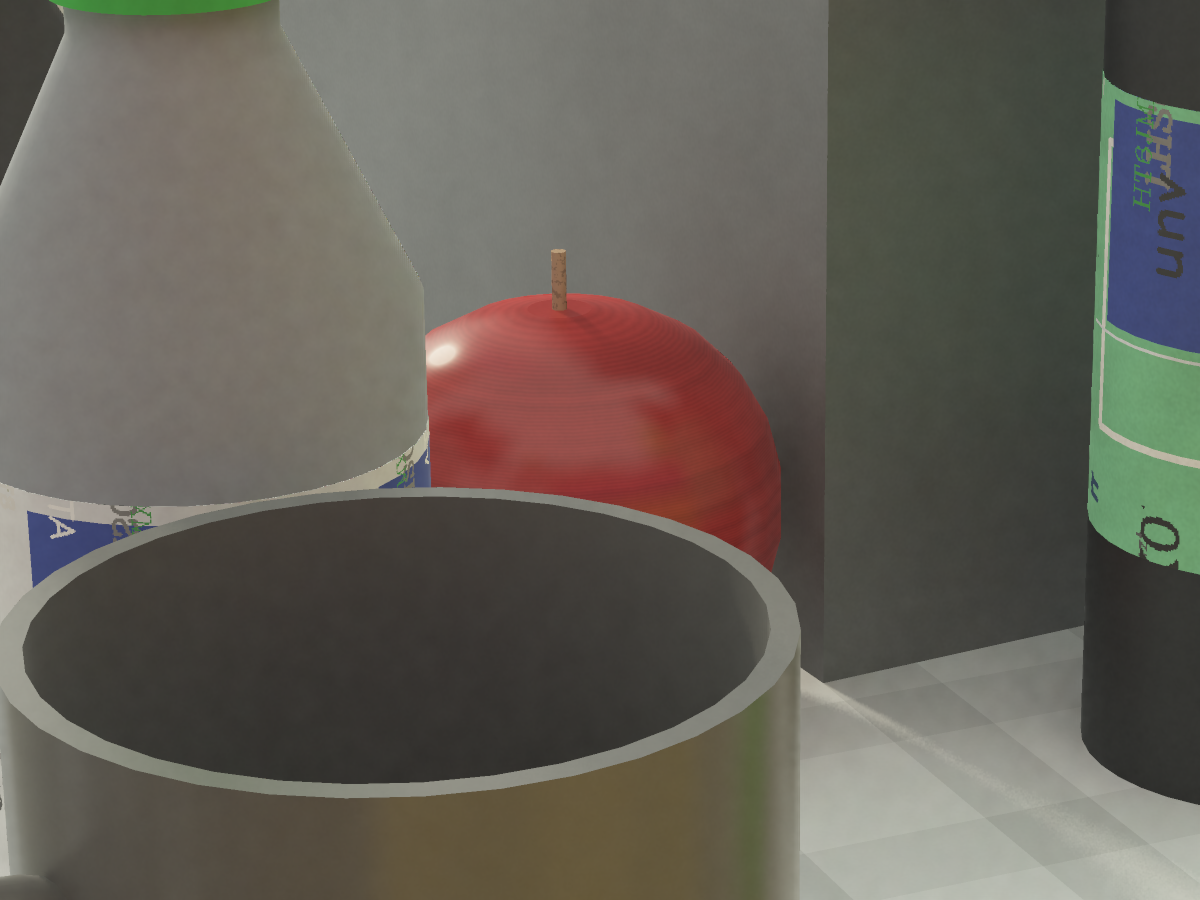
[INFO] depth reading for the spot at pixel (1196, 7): 0.523 m.
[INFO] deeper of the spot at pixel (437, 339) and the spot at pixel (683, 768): The spot at pixel (437, 339).
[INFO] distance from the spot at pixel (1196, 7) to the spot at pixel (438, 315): 0.255 m.
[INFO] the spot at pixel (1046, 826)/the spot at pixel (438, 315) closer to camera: The spot at pixel (1046, 826).
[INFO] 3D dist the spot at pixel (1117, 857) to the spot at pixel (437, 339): 0.144 m.
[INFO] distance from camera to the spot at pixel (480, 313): 0.592 m.
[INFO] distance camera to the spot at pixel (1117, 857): 0.545 m.
